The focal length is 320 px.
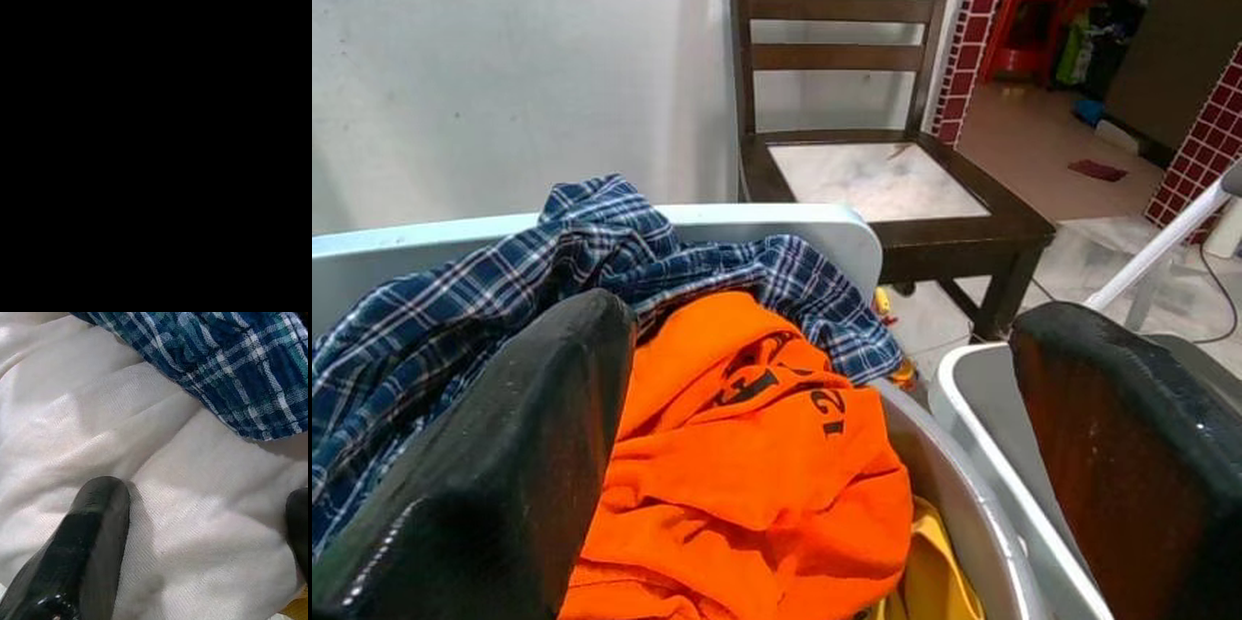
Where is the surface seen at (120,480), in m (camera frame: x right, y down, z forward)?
(-0.011, 0.005, 0.107)

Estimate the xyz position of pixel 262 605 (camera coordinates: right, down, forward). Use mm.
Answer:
(32, 41, 89)

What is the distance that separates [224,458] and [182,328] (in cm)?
4.2

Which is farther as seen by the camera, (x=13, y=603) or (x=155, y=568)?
(x=155, y=568)

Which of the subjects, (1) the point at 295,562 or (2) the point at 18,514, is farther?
(2) the point at 18,514

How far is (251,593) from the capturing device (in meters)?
0.09

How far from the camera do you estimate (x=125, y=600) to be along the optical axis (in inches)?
3.49

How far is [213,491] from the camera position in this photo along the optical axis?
0.10 m

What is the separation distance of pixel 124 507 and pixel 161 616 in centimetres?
3.4

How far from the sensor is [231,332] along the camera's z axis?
78 mm

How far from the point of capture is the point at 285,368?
0.254 ft

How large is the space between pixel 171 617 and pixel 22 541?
0.06m

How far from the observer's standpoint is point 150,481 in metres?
0.11

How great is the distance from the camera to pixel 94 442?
10.8cm

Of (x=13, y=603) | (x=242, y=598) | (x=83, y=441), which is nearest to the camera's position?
(x=13, y=603)

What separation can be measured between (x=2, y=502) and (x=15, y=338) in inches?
2.86

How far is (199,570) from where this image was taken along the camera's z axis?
9.1 cm

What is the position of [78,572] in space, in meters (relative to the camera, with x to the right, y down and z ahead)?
(-0.014, 0.020, 0.061)

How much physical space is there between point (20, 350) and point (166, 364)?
82 millimetres

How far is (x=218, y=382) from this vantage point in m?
0.09

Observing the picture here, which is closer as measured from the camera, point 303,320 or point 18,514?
point 303,320

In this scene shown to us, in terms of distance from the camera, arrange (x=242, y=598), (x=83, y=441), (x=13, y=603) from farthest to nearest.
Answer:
1. (x=83, y=441)
2. (x=242, y=598)
3. (x=13, y=603)
